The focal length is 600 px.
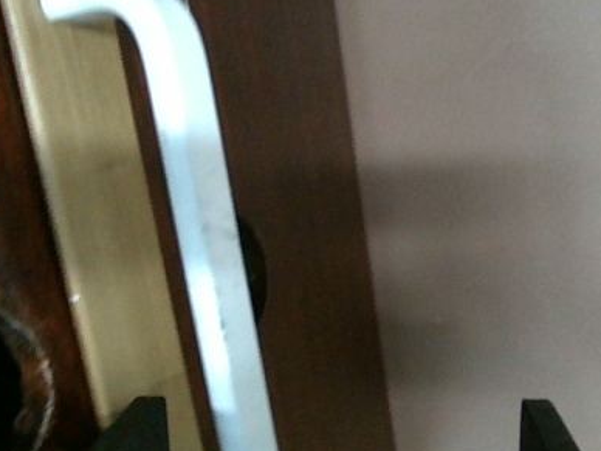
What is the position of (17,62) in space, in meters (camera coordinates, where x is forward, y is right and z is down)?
(0.134, -0.059, -0.035)

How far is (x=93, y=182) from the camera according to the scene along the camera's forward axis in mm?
147

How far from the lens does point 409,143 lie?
265mm

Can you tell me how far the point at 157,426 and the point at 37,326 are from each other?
37 millimetres

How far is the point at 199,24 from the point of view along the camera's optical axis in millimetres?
179

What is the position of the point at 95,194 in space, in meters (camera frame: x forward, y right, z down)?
(0.147, -0.047, -0.007)

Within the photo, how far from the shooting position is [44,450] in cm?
13.8

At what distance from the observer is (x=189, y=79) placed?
0.131 metres

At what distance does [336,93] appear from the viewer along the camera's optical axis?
264mm

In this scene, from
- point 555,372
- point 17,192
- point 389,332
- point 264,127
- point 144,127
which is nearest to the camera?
point 17,192

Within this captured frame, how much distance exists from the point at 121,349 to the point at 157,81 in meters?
0.064

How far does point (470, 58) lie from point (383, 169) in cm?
6.3

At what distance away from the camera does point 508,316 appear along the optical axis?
261 mm

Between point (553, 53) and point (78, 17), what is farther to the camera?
point (553, 53)

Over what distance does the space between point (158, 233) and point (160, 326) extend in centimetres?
2.4

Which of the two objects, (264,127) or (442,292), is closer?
(264,127)

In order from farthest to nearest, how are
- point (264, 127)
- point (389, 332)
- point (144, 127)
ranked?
1. point (389, 332)
2. point (264, 127)
3. point (144, 127)

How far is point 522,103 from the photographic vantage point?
23.6cm

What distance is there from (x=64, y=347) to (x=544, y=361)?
0.200 m

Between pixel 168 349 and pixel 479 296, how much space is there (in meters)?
0.153

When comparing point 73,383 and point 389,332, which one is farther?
point 389,332

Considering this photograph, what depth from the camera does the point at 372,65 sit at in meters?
0.265

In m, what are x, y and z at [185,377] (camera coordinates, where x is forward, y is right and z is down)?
(0.168, -0.030, 0.041)
